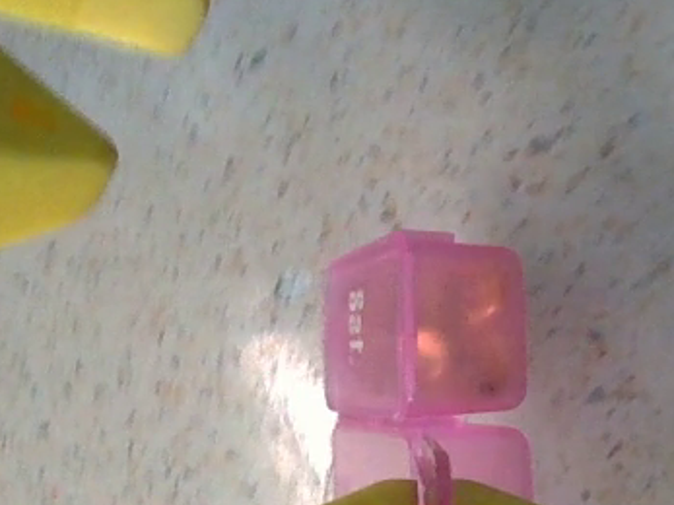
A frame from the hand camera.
Determine whether point x=447, y=142 is positioned farther from the camera than point x=8, y=319. (yes/no)
No

How far back from the lens is point x=562, y=154 (millimetres)?
159

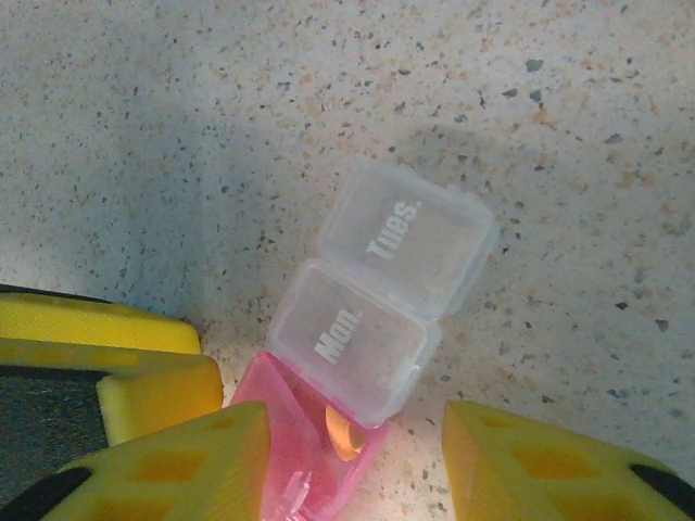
Determine whether point x=418, y=394 is positioned farther from the camera than point x=679, y=432. (yes/no)
Yes

How far back from the lens is point x=3, y=224 (millimetres)?
234

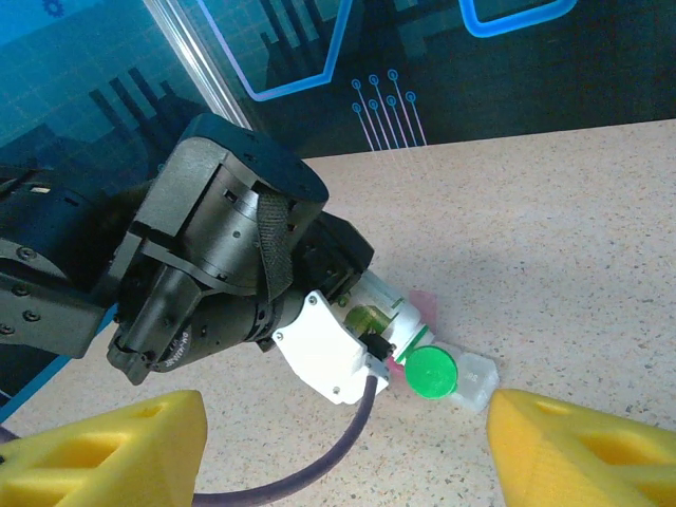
Determine whether point x=5, y=315 is positioned farther from the camera than point x=534, y=341. (yes/no)
No

How far back from the lens is point x=483, y=413 (millimetres)?
310

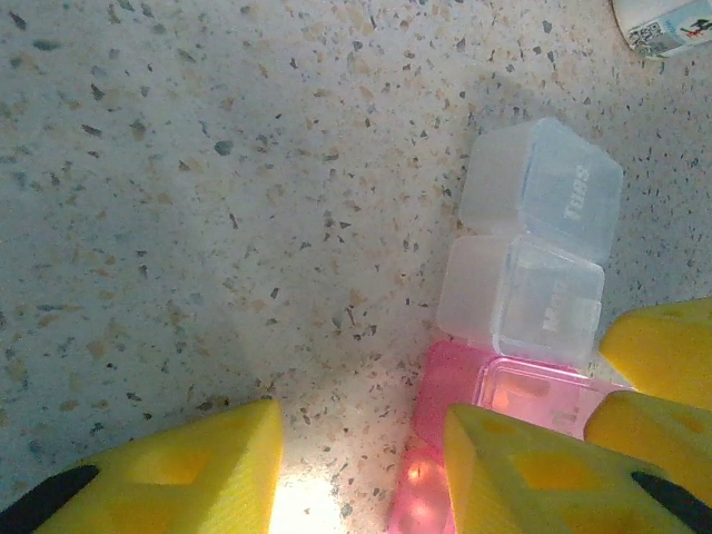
Determine whether point x=684, y=73 is positioned farther from the camera than point x=394, y=18. (yes/no)
Yes

How far back from the lens is point x=432, y=467 (millimetres)?
106

